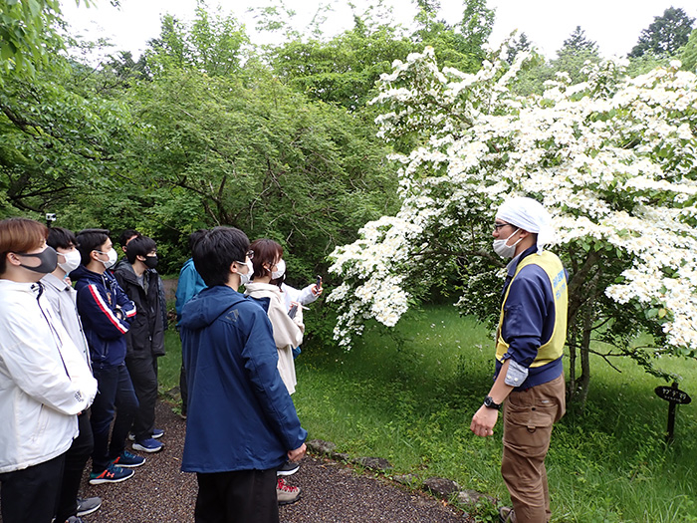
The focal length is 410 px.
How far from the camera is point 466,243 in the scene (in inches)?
182

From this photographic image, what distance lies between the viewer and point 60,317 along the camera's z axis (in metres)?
2.44

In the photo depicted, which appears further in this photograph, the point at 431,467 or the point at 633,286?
the point at 431,467

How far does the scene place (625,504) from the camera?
2877mm

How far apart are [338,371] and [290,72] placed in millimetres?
11327

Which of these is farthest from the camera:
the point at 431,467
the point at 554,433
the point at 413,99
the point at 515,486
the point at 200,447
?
the point at 413,99

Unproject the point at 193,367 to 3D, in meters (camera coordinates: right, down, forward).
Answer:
(-0.74, 0.50, 1.95)

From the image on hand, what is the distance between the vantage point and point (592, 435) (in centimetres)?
401

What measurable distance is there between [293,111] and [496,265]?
4.35 m

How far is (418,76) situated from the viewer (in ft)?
16.0

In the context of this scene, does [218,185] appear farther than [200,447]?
Yes

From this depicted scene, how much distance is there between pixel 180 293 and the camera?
3885 mm

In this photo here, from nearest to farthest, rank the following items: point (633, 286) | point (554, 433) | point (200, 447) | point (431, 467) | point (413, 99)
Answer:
point (200, 447), point (633, 286), point (431, 467), point (554, 433), point (413, 99)

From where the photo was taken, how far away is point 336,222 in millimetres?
6988

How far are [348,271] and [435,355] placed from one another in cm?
382

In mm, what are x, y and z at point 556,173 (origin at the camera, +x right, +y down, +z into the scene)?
(1808, -763, 3568)

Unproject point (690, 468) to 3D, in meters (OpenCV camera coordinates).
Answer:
(2.89, 1.75, 3.46)

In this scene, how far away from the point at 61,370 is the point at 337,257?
8.79ft

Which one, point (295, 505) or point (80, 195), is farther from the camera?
point (80, 195)

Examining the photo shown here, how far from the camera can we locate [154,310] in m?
3.80

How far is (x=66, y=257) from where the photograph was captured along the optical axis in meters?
2.65

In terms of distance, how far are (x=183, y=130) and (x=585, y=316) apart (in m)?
5.95

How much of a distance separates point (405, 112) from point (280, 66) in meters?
10.8
